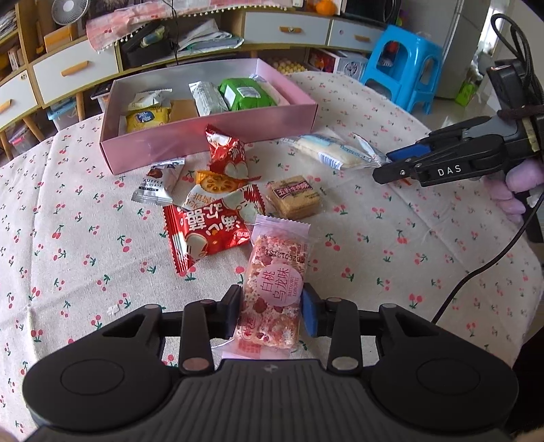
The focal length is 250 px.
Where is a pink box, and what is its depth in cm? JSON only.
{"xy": [125, 152], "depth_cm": 21.9}
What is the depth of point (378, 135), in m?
0.33
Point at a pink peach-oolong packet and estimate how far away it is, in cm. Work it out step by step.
Location: (278, 260)
Endpoints: (245, 277), (302, 287)
Apparent size = sqrt((302 - 245)**2 + (287 - 277)**2) = 58 px
True size ~ 3.3 cm
Distance = focal length * true size / apparent size = 250 * 3.3 / 58 = 14.2 cm
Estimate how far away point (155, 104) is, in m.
0.28
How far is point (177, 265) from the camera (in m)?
0.17
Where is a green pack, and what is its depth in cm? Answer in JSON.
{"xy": [242, 94], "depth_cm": 26.7}
